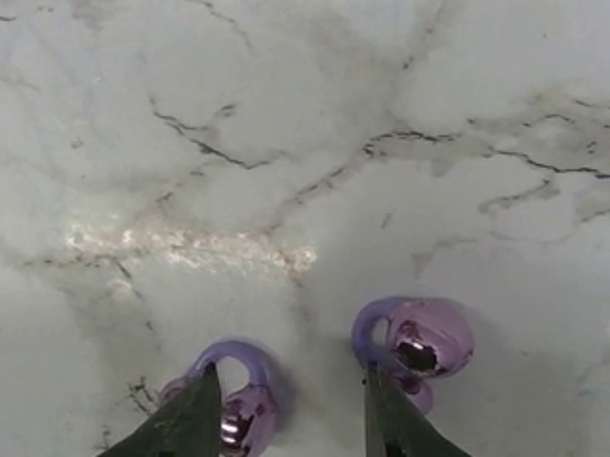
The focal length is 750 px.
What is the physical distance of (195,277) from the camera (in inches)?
7.05

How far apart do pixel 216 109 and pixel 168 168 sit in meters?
0.02

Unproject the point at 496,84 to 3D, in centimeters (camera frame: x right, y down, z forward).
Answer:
(3.8, -2.8, 15.0)

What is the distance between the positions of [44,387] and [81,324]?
2.4cm

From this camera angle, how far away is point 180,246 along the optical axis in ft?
0.59

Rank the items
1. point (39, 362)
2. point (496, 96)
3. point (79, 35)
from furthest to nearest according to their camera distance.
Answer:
point (39, 362) > point (79, 35) > point (496, 96)

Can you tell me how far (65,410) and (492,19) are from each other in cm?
14.5

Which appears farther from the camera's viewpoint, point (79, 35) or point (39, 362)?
point (39, 362)

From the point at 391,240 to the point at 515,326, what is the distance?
0.03 metres

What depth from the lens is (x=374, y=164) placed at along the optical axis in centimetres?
16.0

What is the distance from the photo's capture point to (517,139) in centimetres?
15.1

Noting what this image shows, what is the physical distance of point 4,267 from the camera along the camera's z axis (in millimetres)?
195

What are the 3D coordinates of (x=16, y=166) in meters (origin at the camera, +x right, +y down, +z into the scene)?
(-0.071, -0.015, 0.187)

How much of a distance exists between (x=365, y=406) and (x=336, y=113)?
0.216 ft

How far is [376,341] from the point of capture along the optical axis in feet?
0.55

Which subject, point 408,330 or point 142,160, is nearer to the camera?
point 408,330

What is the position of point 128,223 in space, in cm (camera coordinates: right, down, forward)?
(-4.2, -0.1, 18.1)

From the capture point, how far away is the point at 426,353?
0.498 ft

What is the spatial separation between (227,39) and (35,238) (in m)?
0.07

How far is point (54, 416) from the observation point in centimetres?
20.2

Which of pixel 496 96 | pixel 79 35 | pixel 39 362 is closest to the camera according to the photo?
pixel 496 96

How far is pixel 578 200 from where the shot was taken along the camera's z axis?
0.492 feet

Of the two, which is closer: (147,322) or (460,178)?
(460,178)
